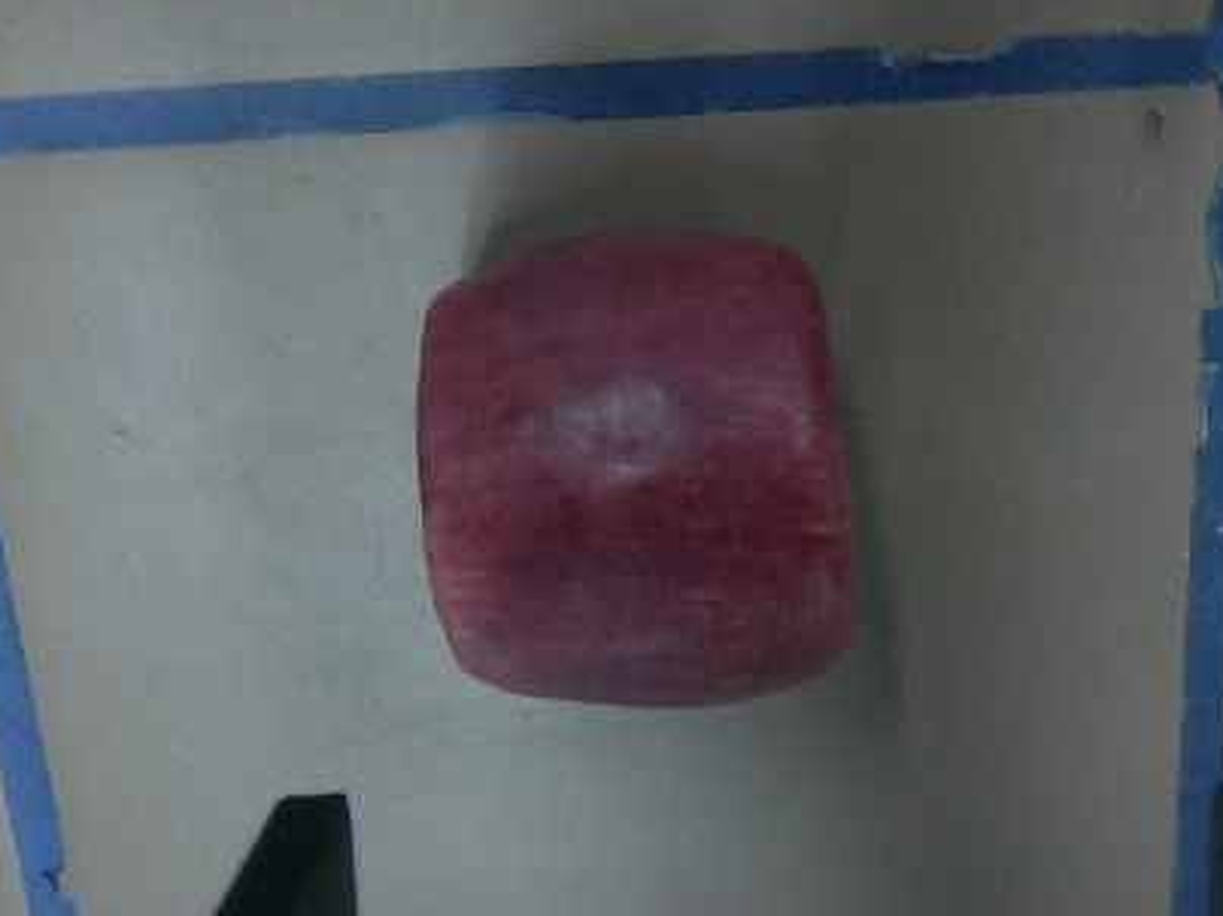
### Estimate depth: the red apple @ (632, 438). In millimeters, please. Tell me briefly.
The distance between the lens and the red apple @ (632, 438) is 198 mm.

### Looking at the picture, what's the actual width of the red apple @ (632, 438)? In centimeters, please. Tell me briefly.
The estimated width of the red apple @ (632, 438) is 6.1 cm.

